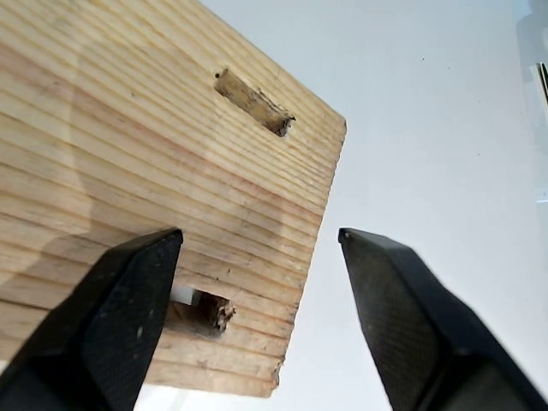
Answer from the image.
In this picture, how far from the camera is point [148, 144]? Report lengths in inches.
3.7 in.
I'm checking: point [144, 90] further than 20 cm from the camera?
Nope.
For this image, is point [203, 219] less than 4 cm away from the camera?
Nope.
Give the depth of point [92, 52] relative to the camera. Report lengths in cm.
8.7 cm.
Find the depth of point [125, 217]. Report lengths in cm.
8.9 cm.
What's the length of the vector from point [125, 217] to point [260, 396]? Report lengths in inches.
3.4 in.
